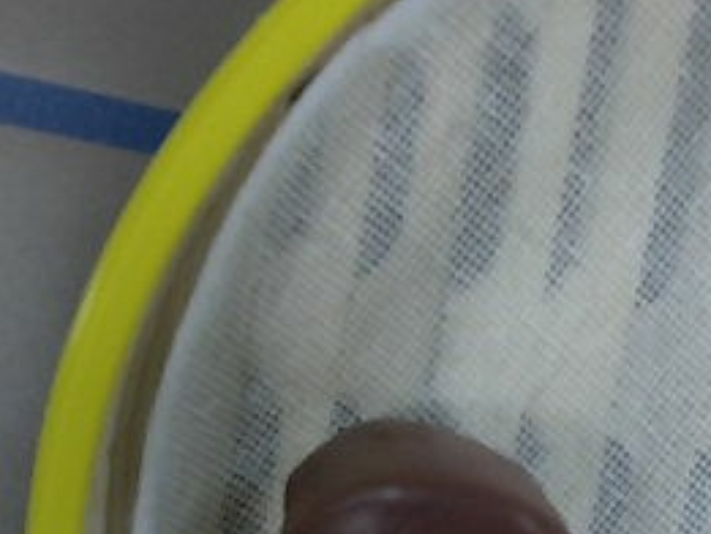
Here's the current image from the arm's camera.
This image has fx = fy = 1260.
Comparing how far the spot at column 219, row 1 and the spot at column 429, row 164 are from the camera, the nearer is the spot at column 429, row 164.
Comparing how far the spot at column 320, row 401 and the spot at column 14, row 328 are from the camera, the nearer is the spot at column 320, row 401.
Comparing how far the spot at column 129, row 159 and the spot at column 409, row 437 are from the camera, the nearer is the spot at column 409, row 437.
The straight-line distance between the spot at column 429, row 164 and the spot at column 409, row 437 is 0.041m.
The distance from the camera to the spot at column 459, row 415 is 0.189m.
